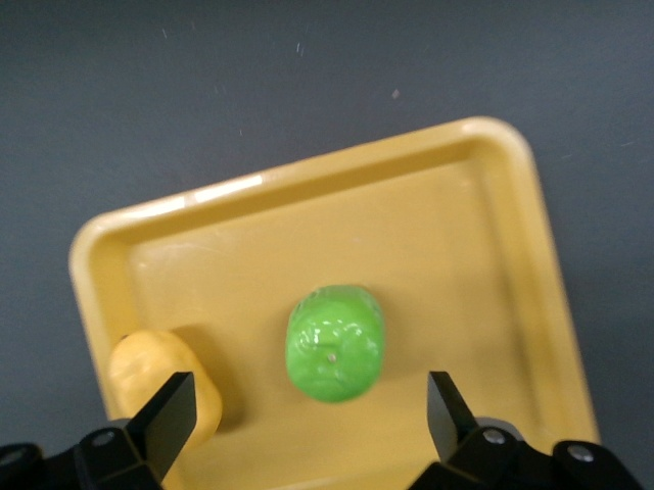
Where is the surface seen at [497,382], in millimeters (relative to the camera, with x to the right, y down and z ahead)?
(127, 103, 297)

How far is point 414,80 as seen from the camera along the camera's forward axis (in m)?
0.295

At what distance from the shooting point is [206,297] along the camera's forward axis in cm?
30.9

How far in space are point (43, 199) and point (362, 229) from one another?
255mm

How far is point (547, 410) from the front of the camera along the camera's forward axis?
283 mm

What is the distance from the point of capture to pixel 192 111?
30.4cm

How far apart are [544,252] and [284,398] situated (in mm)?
218

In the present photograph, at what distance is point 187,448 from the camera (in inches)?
10.70

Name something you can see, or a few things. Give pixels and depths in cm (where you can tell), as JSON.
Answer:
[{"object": "tray", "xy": [409, 226], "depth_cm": 29.8}, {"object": "potato", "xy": [154, 383]}, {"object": "apple", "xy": [336, 342], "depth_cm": 23.0}]

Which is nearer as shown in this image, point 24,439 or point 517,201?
point 517,201

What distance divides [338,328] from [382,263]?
8.5 cm

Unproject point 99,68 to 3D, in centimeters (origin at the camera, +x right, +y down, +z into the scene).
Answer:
(-18.0, -14.0, 30.7)

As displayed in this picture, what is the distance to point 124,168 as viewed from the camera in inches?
12.17

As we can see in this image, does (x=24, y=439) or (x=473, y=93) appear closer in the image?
(x=473, y=93)

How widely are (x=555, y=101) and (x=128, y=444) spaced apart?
330 millimetres

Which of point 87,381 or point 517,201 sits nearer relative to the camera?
point 517,201

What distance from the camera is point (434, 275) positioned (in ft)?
0.977

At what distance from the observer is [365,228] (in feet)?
0.986
